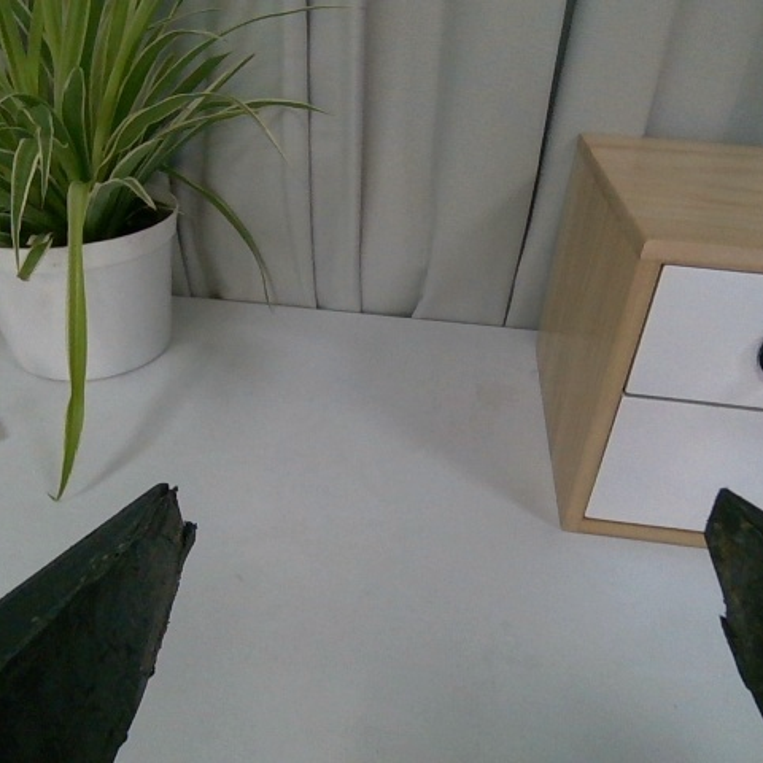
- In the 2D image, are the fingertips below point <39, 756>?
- No.
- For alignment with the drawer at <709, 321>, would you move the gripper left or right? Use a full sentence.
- To line up with the drawer at <709, 321>, the gripper must shift right.
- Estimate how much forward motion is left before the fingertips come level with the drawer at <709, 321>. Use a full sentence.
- Counting only the direction the gripper points, the drawer at <709, 321> is ahead of the jaw tips by 23.0 cm.
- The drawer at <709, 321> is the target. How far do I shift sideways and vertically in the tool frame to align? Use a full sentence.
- To line the gripper up with the drawer at <709, 321> in its own frame, it should move 16.6 cm right and 7.0 cm down.
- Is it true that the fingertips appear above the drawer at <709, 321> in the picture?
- No.
